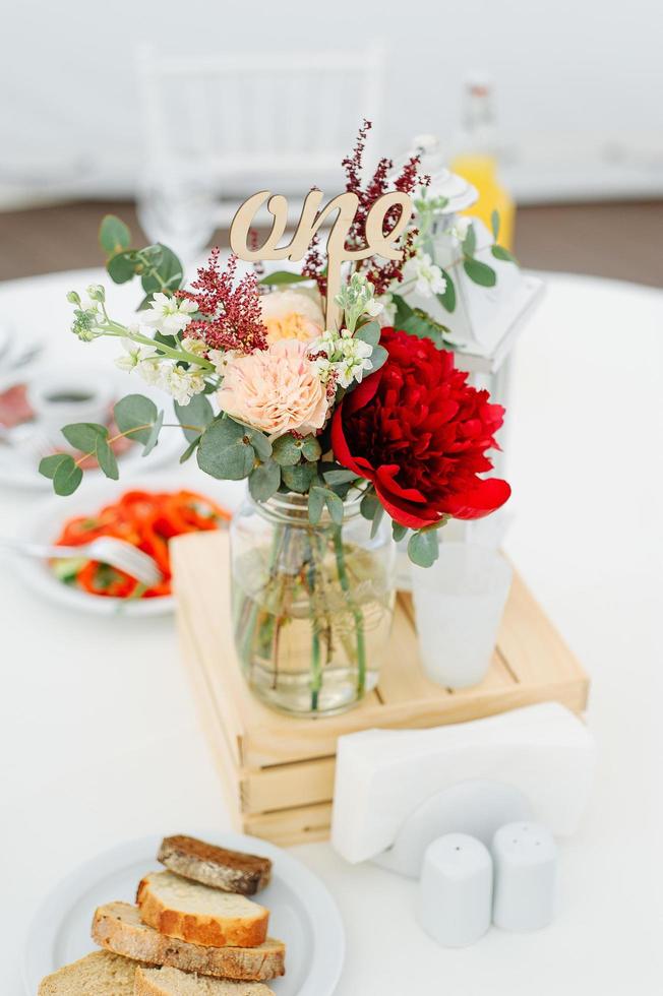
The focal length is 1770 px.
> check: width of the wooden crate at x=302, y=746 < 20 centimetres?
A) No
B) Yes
A
